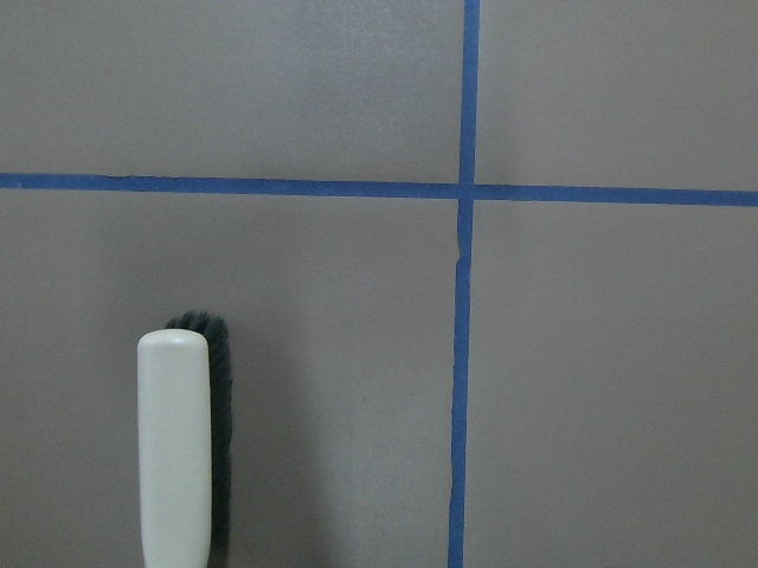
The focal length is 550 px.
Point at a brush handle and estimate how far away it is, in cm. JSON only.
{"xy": [172, 355], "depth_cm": 30.3}
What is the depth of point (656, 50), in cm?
35.7
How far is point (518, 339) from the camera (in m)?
0.362
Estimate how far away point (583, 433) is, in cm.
36.5
